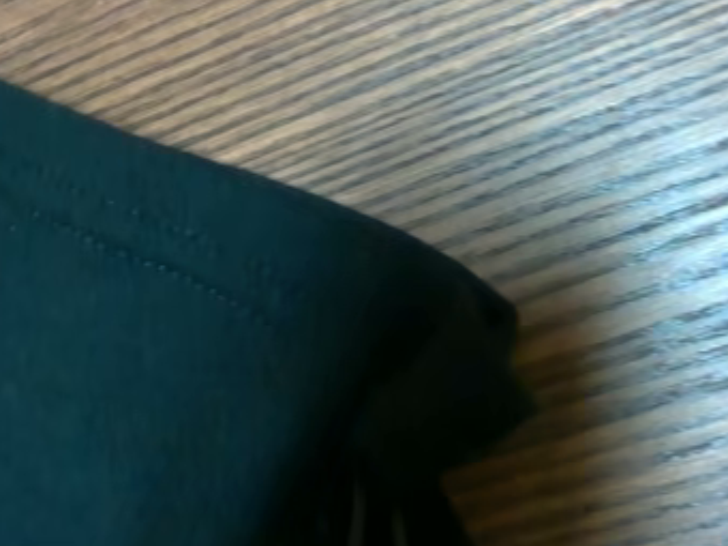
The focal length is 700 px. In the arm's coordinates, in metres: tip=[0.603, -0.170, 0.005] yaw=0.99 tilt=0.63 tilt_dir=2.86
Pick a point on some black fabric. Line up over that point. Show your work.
Black fabric: pixel (71, 356)
Going straight down, the gripper lands at: (382, 471)
Error right in the image ~ -0.051 m
Error up in the image ~ 0.016 m
Image right, in the arm's axes = (cos(yaw), sin(yaw)) = (cos(0.99), sin(0.99)) = (0.549, 0.836)
Image up, in the arm's axes = (-sin(yaw), cos(yaw)) = (-0.836, 0.549)
Move = error right * image right + error up * image up = -0.051 * (0.549, 0.836) + 0.016 * (-0.836, 0.549) = (-0.041, -0.034) m
Target = tip + move = (0.603, -0.170) + (-0.041, -0.034) = (0.562, -0.204) m
Length of the move = sqrt((-0.041)**2 + (-0.034)**2) = 0.053 m
Lined up already (within 0.02 m)? 0.053 >= 0.02, so no
